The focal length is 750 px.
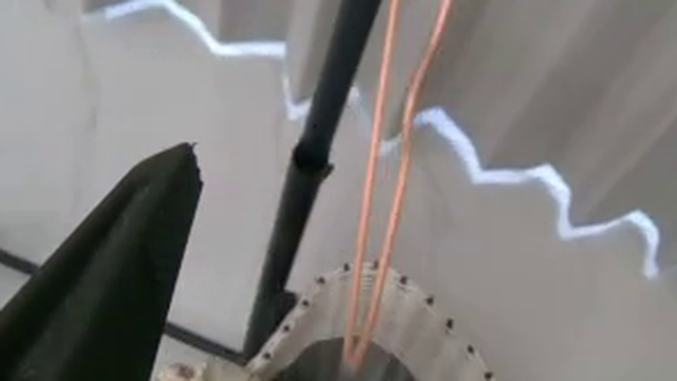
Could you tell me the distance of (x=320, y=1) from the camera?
1.191 metres

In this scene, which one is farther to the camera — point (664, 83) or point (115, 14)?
point (115, 14)

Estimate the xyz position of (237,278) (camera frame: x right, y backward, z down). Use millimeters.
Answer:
(-159, -1224, 143)

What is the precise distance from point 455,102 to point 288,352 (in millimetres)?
680

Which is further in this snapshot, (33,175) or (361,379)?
(33,175)

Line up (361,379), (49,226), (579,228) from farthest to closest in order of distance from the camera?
(579,228) → (49,226) → (361,379)

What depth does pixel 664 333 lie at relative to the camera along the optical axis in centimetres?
131.8

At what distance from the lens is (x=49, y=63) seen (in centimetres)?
134.5

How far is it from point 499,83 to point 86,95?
71.1cm

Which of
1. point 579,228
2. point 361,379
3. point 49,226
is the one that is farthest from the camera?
point 579,228

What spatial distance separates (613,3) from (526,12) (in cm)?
13.6

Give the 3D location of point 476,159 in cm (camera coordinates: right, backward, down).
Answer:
(26.6, -140.3, -6.0)

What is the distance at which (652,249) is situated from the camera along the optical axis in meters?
1.390

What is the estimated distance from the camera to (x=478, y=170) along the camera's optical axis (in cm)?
140.0

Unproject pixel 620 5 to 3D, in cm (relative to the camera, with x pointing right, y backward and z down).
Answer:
(39.4, -99.5, -25.8)

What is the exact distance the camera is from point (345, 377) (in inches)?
38.35

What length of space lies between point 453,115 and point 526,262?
30.5cm

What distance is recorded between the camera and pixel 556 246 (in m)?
1.361

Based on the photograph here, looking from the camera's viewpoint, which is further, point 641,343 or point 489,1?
point 641,343

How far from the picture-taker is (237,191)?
1.297 metres

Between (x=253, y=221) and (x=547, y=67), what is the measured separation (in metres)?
0.547

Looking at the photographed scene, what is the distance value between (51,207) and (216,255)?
0.266 meters

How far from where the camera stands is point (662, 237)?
1.364 meters
